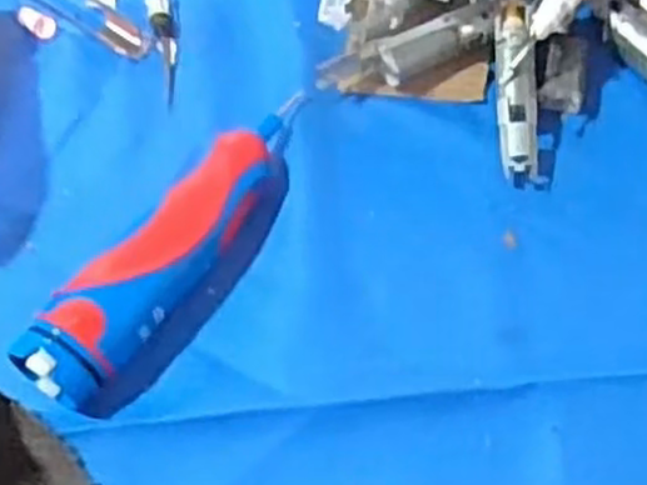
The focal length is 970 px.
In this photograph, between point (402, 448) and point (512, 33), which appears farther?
point (512, 33)

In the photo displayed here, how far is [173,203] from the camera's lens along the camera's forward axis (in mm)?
380

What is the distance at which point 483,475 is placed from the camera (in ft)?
1.082

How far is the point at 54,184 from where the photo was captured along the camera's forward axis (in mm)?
423

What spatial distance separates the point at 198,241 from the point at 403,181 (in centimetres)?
9.0

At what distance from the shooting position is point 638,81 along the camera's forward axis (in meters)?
0.425

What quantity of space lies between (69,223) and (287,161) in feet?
0.308

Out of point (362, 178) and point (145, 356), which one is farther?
point (362, 178)

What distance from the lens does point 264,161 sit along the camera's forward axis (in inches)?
15.77

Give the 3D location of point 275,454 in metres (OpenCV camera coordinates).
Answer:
(-0.016, 0.074, 0.345)

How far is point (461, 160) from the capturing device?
16.21 inches

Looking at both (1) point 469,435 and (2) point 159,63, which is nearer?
(1) point 469,435

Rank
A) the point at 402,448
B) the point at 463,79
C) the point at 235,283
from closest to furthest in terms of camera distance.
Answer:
the point at 402,448 < the point at 235,283 < the point at 463,79

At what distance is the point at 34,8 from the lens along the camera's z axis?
47.8 centimetres

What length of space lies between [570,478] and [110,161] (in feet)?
0.759

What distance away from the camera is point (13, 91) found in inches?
17.82

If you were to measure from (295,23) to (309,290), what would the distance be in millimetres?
147

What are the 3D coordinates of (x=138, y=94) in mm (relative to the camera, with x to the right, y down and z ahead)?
(-84, -68, 447)

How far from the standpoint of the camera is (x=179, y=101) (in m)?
0.443

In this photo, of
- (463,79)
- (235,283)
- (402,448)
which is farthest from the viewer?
(463,79)

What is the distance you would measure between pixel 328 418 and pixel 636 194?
0.523 feet

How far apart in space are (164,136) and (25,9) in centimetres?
11.0

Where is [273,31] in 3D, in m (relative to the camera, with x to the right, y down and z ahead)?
(-0.024, -0.100, 0.462)
